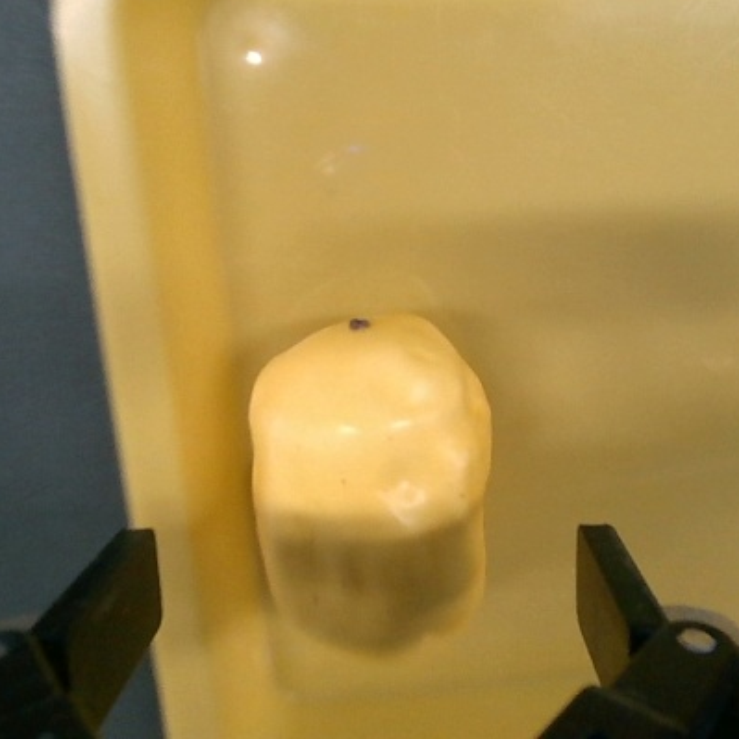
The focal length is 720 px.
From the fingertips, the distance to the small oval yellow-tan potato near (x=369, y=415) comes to 37 mm.
